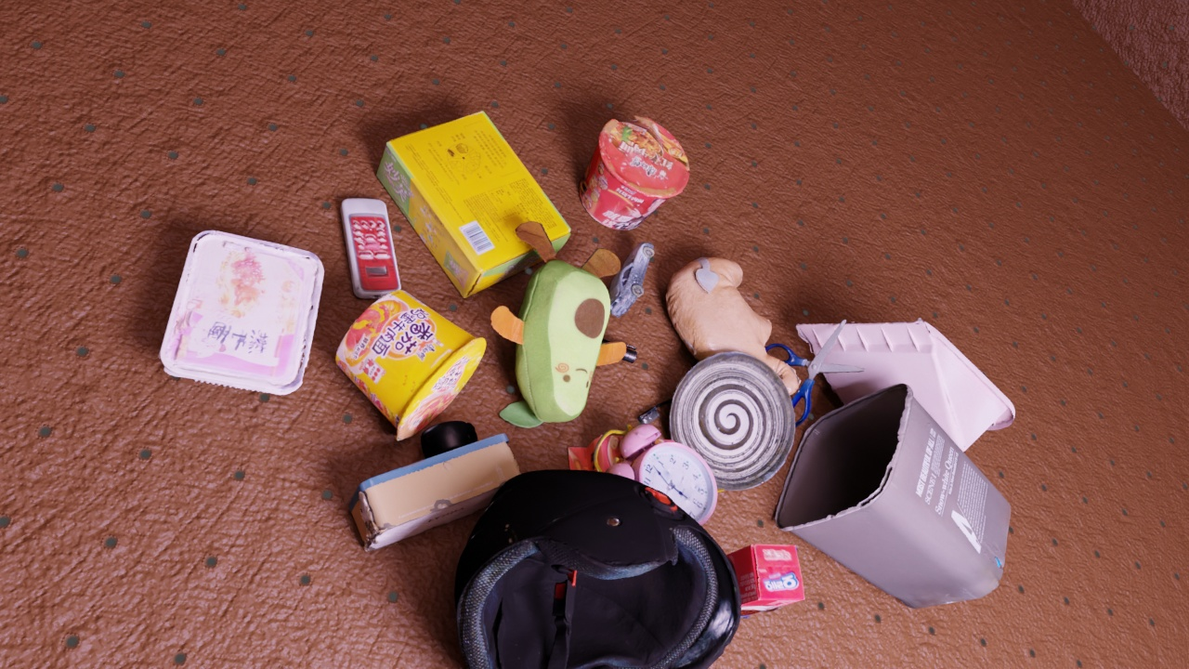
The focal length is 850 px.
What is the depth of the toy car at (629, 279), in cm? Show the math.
Endpoints: (654, 248), (610, 312)
Real size ≈ 10.4 cm
Size in pixels = √((654 - 610)² + (312 - 248)²) = 78 px
Distance from the camera = focal length · real size / size in pixels = 850 · 10.4 / 78 = 113.3 cm
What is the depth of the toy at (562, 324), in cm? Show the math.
Endpoints: (533, 221), (533, 428)
Real size ≈ 24.9 cm
Size in pixels = 428 - 221 = 207 px
Distance from the camera = focal length · real size / size in pixels = 850 · 24.9 / 207 = 102.2 cm
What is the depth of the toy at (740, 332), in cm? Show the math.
Endpoints: (716, 257), (791, 394)
Real size ≈ 21.4 cm
Size in pixels = √((791 - 716)² + (394 - 257)²) = 156 px
Distance from the camera = focal length · real size / size in pixels = 850 · 21.4 / 156 = 116.6 cm
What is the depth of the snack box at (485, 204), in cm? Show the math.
Endpoints: (420, 129), (521, 270)
Real size ≈ 22.1 cm
Size in pixels = √((521 - 420)² + (270 - 129)²) = 173 px
Distance from the camera = focal length · real size / size in pixels = 850 · 22.1 / 173 = 108.6 cm
